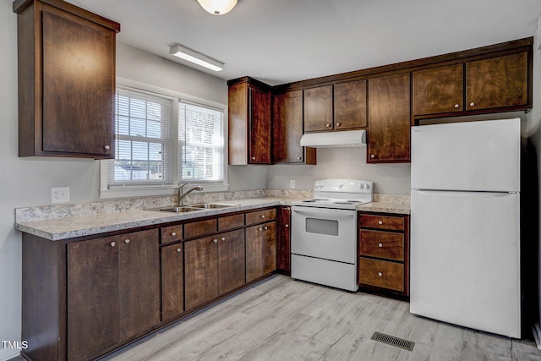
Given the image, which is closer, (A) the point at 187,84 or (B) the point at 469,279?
(B) the point at 469,279

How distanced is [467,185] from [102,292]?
2744mm

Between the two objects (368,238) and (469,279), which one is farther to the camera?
(368,238)

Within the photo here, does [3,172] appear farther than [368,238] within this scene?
No

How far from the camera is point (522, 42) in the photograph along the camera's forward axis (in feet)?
8.91

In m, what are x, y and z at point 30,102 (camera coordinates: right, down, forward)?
(-1.55, -0.50, 2.09)

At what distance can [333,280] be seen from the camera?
11.1 feet

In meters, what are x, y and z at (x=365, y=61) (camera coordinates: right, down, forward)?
(0.96, -1.20, 3.28)

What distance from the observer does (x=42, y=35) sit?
2064 millimetres

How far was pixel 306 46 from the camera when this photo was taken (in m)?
2.88

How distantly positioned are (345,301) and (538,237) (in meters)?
1.65

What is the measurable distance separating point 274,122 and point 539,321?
3217 mm

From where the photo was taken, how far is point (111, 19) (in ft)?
7.83

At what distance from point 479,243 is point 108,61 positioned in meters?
3.12

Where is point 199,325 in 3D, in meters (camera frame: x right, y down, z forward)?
(-0.57, 1.16, 2.59)

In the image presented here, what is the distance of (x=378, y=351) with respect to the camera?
2.24m

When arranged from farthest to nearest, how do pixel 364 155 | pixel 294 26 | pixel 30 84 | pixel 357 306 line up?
pixel 364 155, pixel 357 306, pixel 294 26, pixel 30 84

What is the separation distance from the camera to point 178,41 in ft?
9.15

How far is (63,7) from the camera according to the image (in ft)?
7.03

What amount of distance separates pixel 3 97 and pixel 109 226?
3.69 feet

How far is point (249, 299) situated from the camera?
3.12m

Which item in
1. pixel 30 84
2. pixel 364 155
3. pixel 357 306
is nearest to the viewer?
pixel 30 84

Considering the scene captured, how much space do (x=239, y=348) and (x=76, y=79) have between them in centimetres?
218
